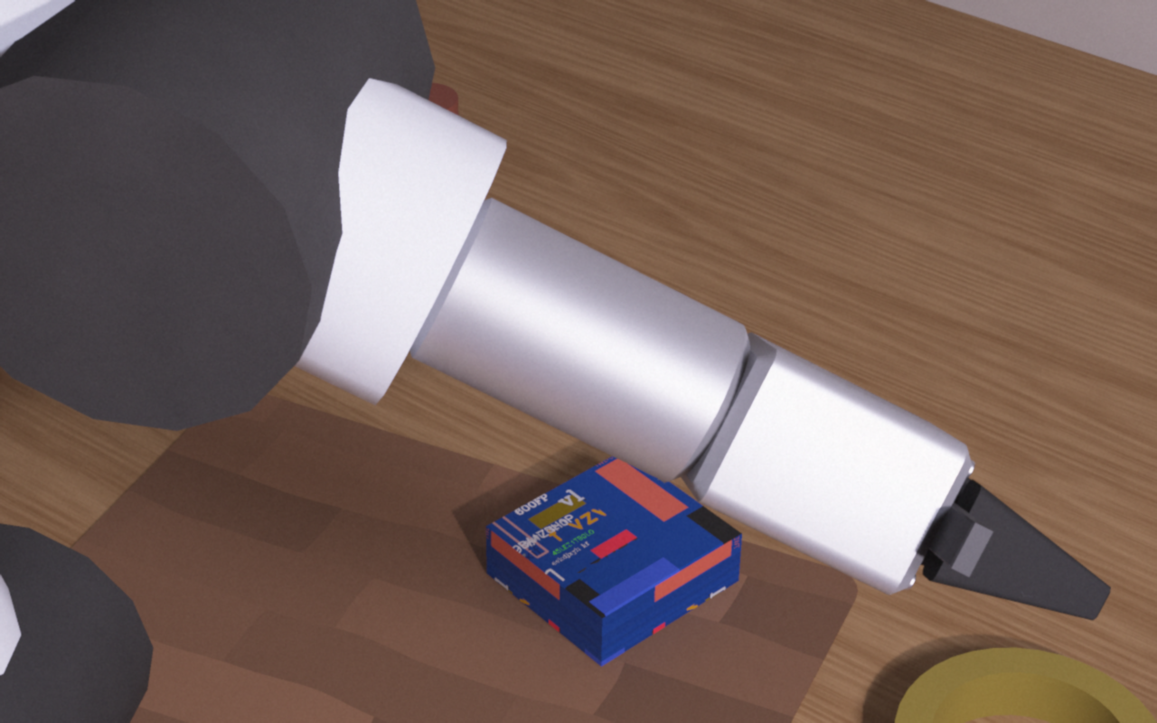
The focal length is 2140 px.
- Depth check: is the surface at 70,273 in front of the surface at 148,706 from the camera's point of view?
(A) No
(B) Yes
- (B)
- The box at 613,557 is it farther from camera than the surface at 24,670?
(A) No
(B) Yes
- (B)
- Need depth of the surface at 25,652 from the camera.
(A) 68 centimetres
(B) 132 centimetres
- (A)
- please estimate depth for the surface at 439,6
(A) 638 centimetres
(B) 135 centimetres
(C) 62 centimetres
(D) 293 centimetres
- (B)
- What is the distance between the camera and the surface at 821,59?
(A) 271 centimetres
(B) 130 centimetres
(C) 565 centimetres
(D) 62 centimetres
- (B)
